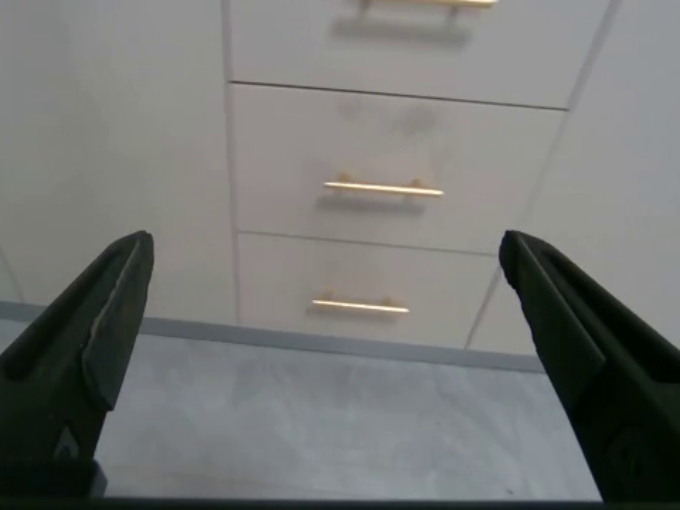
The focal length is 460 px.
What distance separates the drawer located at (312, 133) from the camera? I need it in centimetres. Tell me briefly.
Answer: About 57.9 cm.
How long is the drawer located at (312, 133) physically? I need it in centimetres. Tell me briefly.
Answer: It's about 39.1 cm long.
